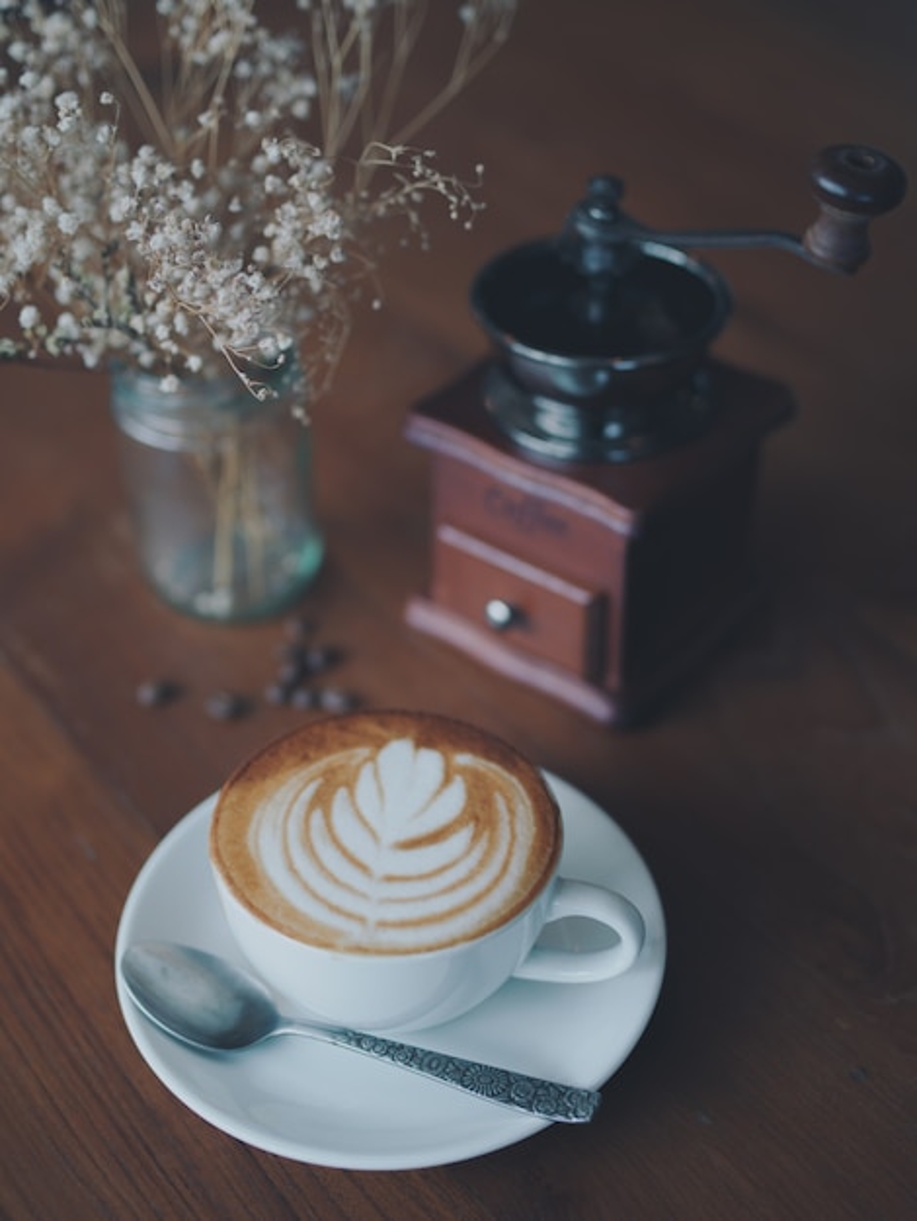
How far does the white coffee cup near [406, 915] lie from the point of view of this shot? Roughly is fine. Spell it out. six hundred thirty-five millimetres
How far does pixel [553, 281] lie from the point of view of this shot? Roughly is fine. Spell it out. seven hundred ninety-seven millimetres
How far does the glass jar near [219, 490] lie from the point of view of this shot? Roughly is fine. Spell it out. eight hundred twenty-nine millimetres
How far does the coffee grinder near [613, 449] lie from the point of view of this shot? Roughly is fine. Spell it out. seven hundred fifty-nine millimetres
How far does the white saucer near [377, 1093] lie from the point of view of this shot? Roughly is fine. Spell it out. six hundred thirty-nine millimetres
How far does pixel [666, 398] lie from the point of view of this shot? Roughly is fine. Spell it out. seven hundred sixty-five millimetres
Has pixel [664, 486] got more than 300 millimetres of space between it and the camera? (Y/N) Y
